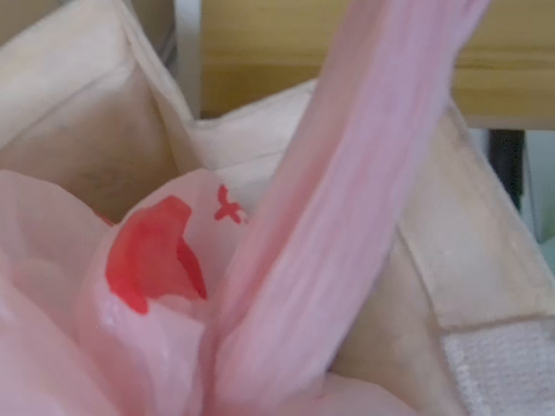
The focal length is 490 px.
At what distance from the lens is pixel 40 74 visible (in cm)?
16.8

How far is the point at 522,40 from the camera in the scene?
1.136 ft

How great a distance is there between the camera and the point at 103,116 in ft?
0.61

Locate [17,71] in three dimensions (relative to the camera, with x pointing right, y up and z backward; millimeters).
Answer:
(-95, 49, -164)

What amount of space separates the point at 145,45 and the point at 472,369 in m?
0.14

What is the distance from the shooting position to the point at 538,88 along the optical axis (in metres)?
0.34

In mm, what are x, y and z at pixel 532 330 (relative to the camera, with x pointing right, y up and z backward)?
(56, -28, -138)

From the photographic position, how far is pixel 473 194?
0.16 m

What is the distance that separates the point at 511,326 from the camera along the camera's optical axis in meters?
0.14

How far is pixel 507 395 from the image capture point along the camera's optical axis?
5.37 inches

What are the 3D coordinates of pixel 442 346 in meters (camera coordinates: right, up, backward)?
(0.039, -0.034, -0.143)

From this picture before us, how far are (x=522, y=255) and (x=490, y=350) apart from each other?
0.085 feet

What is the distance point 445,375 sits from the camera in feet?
0.46

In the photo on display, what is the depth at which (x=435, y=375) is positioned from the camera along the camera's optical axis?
140 mm
